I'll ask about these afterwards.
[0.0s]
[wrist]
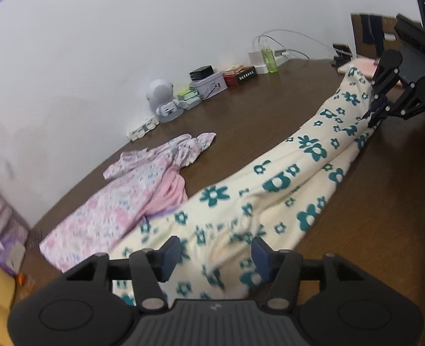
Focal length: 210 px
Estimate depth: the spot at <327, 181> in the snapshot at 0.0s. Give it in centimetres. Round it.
~24cm.

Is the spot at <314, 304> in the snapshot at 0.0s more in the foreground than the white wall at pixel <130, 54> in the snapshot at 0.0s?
Yes.

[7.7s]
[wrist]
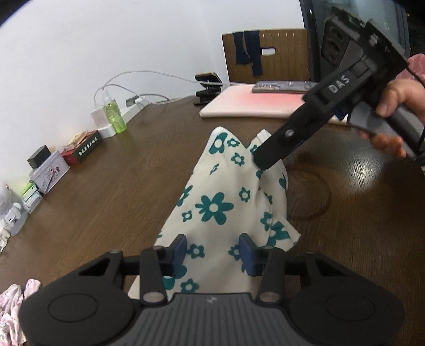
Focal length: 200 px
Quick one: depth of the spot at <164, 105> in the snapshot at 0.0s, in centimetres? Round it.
~60cm.

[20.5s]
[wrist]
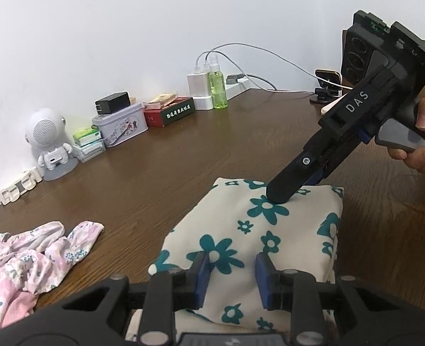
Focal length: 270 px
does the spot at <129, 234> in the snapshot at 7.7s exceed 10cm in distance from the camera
Yes.

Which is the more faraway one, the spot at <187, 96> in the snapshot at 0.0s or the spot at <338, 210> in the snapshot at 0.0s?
The spot at <187, 96> in the snapshot at 0.0s.

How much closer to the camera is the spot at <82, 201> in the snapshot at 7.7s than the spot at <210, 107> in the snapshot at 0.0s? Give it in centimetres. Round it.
29cm.

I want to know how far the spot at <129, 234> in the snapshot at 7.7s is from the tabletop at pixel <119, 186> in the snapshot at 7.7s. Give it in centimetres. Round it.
~11cm.

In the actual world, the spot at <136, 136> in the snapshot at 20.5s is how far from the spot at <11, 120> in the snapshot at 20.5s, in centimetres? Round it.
~27cm.

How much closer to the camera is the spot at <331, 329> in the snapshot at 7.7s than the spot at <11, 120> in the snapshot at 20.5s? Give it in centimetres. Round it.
36cm.

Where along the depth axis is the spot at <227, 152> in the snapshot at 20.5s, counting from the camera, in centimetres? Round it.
~40cm.

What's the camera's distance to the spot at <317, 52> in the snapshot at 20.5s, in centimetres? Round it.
~100cm.

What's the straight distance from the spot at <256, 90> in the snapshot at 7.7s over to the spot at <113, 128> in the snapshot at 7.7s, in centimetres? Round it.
~37cm.

